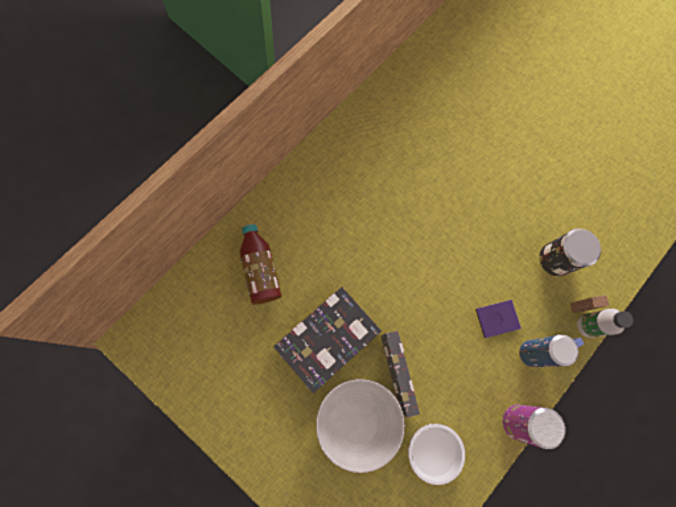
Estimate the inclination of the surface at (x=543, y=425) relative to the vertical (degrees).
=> 90
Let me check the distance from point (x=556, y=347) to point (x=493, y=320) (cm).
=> 15
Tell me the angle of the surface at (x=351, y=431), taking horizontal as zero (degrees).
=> 0
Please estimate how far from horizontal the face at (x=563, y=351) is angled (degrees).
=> 0
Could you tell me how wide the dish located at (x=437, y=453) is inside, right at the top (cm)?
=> 9
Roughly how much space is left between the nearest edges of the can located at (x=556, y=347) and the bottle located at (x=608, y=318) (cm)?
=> 9
